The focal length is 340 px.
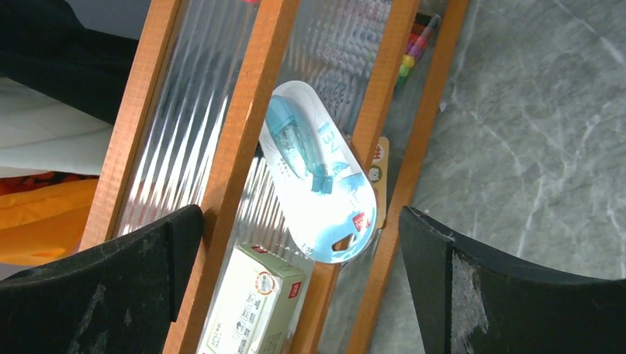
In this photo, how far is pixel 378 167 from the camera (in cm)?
40.9

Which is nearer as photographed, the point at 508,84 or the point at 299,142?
the point at 299,142

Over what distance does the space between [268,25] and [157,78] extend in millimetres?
83

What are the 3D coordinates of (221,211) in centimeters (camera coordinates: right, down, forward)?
(-3.9, 1.5, 14.3)

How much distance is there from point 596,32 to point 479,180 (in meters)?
0.180

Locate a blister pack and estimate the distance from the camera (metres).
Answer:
(320,175), 0.266 metres

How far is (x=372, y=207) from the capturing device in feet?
0.800

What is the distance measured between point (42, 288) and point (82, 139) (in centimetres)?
33.8

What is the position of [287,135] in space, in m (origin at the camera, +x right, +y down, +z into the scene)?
(-0.022, -0.035, 0.283)

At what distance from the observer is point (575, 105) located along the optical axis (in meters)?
0.325

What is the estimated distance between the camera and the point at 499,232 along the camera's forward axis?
0.344m

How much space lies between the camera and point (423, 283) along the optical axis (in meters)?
0.116

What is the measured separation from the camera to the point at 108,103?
10.62 inches

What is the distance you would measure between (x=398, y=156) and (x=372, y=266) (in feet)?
0.447

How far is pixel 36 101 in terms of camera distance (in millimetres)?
311

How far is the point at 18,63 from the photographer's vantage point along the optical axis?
0.223 m

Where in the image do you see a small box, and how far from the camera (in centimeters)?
[250, 306], 25.6 centimeters

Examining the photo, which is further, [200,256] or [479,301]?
[200,256]

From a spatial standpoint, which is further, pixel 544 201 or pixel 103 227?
pixel 544 201
